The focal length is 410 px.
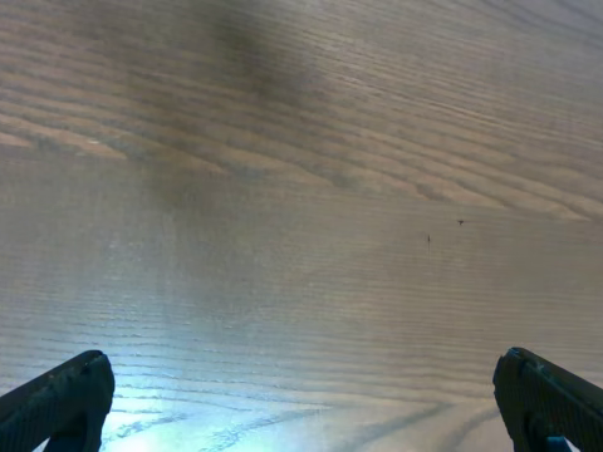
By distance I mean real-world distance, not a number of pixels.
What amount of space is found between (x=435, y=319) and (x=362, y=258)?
0.088 m

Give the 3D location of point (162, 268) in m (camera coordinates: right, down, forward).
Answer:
(-0.102, 0.031, 0.302)

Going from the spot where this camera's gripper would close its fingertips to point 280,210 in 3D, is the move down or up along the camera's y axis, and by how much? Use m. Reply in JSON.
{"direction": "up", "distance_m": 0.047}

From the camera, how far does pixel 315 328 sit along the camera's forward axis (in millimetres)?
330

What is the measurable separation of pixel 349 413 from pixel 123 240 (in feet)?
0.733

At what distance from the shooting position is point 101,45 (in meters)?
0.304

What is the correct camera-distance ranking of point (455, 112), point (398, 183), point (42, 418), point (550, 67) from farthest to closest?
point (550, 67) → point (455, 112) → point (398, 183) → point (42, 418)

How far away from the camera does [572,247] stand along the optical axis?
41.0 centimetres

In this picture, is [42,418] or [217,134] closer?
[42,418]

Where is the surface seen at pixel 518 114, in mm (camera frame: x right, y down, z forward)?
(219, -112, 407)

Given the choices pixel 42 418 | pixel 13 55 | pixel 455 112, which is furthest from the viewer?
pixel 455 112

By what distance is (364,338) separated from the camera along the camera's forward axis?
1.118 feet

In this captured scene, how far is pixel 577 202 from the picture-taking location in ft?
1.370

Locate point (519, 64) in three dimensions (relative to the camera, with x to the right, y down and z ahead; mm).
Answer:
(224, -166, 413)

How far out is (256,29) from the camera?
33.9 cm

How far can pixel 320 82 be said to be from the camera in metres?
0.350

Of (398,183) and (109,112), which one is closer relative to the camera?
(109,112)

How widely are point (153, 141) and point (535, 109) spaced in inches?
14.63

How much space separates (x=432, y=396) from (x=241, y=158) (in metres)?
0.261

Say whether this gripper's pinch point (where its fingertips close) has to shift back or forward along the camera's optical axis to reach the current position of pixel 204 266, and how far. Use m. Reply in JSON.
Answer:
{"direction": "forward", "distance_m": 0.215}

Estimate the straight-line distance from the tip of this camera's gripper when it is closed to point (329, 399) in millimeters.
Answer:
257

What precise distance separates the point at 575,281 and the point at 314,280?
0.279m

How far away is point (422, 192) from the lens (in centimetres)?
36.8

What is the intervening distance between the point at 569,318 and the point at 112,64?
18.60 inches

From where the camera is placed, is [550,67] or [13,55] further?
[550,67]

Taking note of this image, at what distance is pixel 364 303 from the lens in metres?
0.343

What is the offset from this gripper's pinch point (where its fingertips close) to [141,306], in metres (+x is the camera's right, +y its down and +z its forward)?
(-0.116, 0.025, 0.201)
